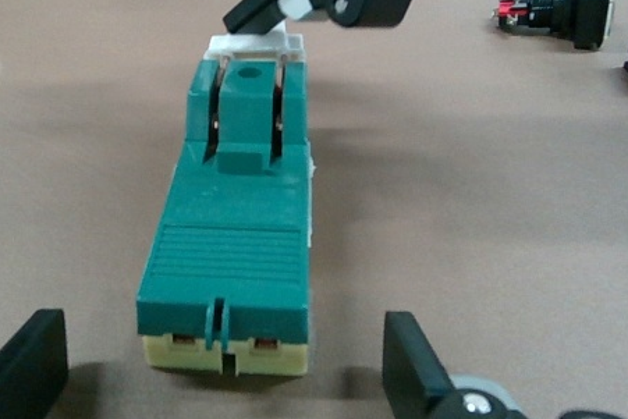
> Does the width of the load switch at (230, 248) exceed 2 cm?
Yes.
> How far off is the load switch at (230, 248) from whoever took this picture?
Around 5.6 in.
